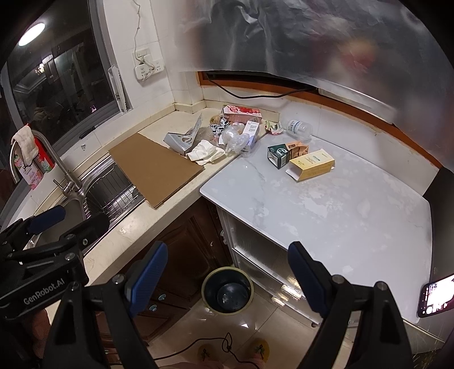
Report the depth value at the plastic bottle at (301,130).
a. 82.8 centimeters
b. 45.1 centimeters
b

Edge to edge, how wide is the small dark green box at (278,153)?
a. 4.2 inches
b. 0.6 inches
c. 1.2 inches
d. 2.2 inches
d

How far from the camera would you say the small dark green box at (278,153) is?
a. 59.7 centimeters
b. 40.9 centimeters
b

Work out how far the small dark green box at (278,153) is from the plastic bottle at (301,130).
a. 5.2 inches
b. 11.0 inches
a

